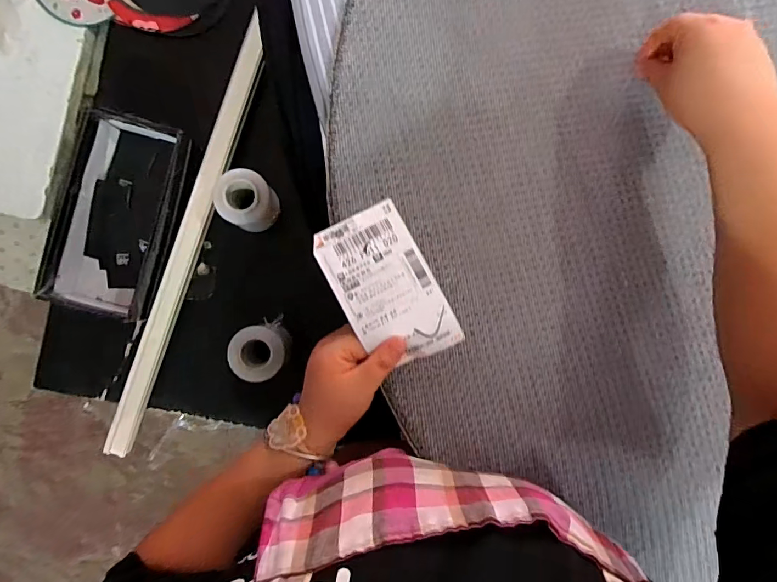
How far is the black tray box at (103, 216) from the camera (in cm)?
51.5
